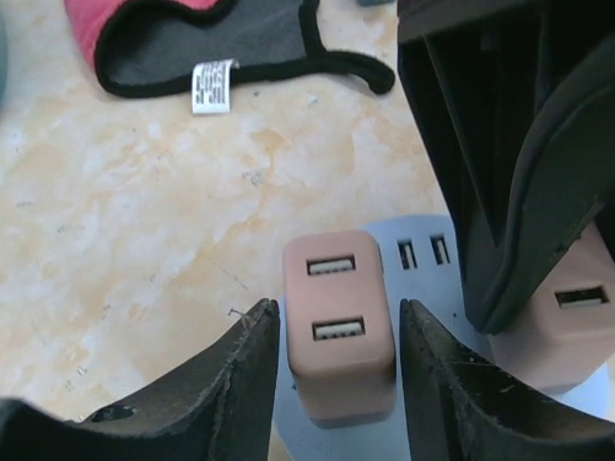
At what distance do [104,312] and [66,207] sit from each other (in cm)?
6.8

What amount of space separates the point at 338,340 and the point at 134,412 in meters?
0.06

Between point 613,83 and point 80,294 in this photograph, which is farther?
point 80,294

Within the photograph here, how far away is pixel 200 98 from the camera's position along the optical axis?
0.949 ft

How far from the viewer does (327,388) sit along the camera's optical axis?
13.0cm

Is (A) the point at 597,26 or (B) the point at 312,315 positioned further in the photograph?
(B) the point at 312,315

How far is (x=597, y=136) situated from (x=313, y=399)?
9.5 centimetres

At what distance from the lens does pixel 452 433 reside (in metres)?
0.07

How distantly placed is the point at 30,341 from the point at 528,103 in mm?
215

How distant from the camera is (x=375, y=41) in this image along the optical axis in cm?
31.1

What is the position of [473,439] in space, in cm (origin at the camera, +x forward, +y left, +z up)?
(6.3, -2.0, -2.6)

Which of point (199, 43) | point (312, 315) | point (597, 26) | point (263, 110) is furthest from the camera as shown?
point (199, 43)

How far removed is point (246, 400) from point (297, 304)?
4.5 cm

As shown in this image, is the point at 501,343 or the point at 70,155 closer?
the point at 501,343

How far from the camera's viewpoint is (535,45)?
8.8 centimetres

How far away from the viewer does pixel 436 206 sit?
0.770ft

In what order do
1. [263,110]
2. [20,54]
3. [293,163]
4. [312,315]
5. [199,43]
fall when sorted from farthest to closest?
[20,54]
[199,43]
[263,110]
[293,163]
[312,315]

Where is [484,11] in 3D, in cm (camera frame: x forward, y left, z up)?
(7.6, -2.6, 3.2)

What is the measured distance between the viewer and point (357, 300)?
131 millimetres

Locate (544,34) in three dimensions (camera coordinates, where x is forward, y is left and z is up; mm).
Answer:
(71, -32, 27)

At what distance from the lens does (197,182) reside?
0.869 feet

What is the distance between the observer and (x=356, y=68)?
11.33 inches

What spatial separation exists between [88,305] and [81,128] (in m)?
0.12
